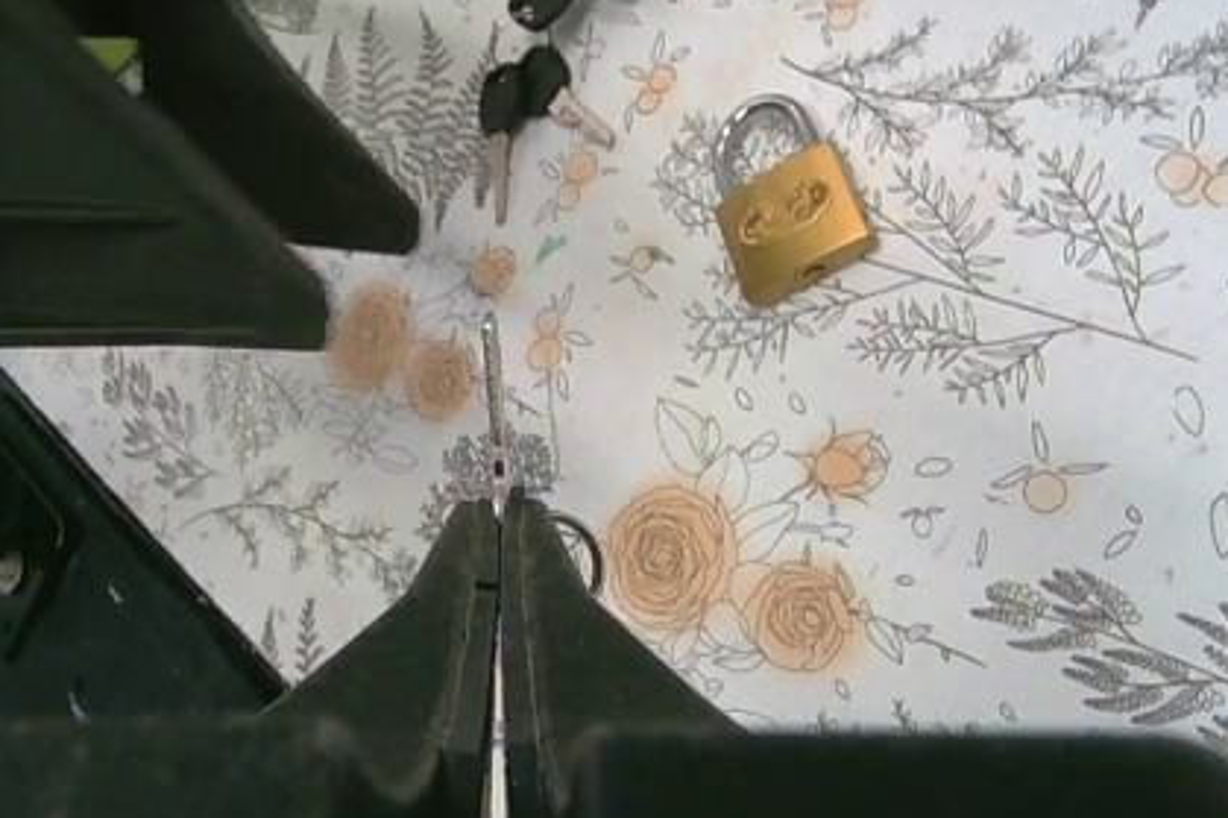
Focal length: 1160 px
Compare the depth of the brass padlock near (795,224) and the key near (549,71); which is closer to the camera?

the brass padlock

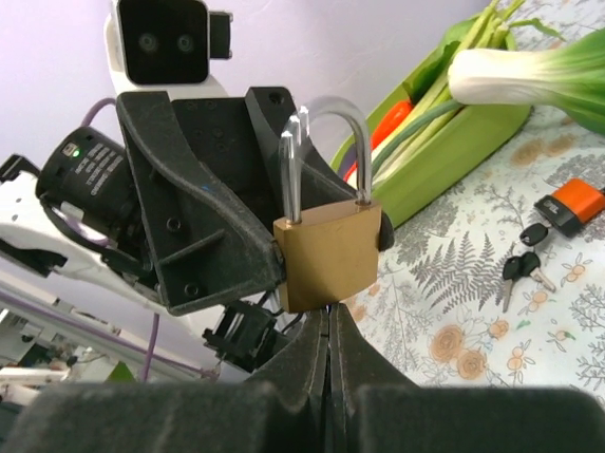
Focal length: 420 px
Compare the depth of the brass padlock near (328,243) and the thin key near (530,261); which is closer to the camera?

the brass padlock

